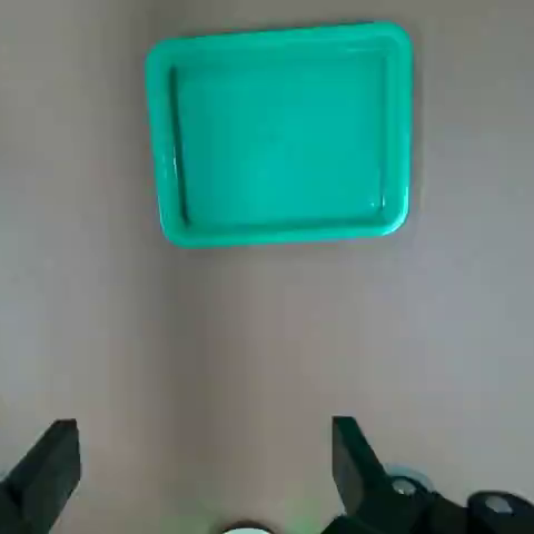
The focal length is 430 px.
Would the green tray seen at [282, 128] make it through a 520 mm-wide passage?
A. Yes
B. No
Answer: A
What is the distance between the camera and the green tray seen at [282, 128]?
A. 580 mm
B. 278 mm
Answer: A
